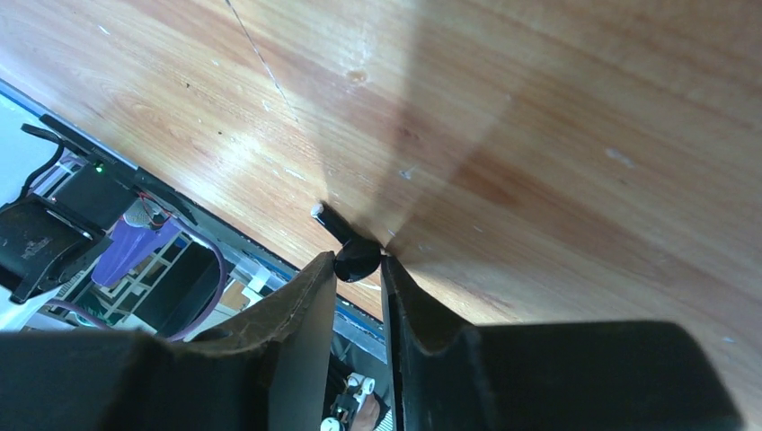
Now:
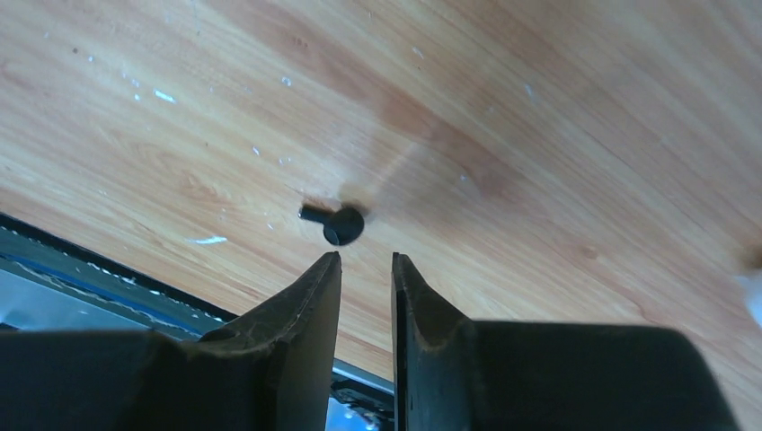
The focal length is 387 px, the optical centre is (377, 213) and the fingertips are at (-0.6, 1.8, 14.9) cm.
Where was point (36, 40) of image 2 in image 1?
[194, 123]
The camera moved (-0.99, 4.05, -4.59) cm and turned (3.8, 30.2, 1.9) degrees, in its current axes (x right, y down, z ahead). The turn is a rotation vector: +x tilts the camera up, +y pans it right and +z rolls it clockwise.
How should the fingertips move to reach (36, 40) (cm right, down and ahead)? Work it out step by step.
Match in image 1: (194, 123)
Lens distortion: small
Corrected for the turn = (194, 123) rotated by (-3.8, -30.2, -1.9) degrees = (-183, 120)
Shift in x = -183 − 36 = -219 px
Pixels from centre = -183 − 377 = -560 px
Depth = (focal length × move right − pixels from centre × move ahead) ÷ shift = (387 × (-0.99) − (-560) × (-4.59)) ÷ (-219) = (-383.13 − 2570.4) ÷ (-219) = -2953.53 ÷ (-219) = 13.5 cm
Right of the camera = (x − centre x) × depth ÷ focal length = (36 − 377) × 13.5 ÷ 387 = -11.9 cm
Down from the camera = (y − centre y) × depth ÷ focal length = (40 − 213) × 13.5 ÷ 387 = -6.0 cm
Offset = (right, down, depth) − fingertips = (-11.9, -6.0, 13.5) − (-0.6, 1.8, 14.9) = (-11.3, -7.8, -1.4) cm
If I closed now, would that point be between the fingertips? no
